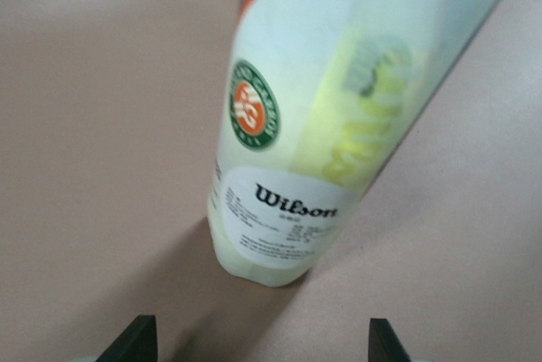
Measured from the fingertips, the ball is 11 cm away.
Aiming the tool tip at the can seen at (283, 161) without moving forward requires 1 cm to the right and 8 cm up.
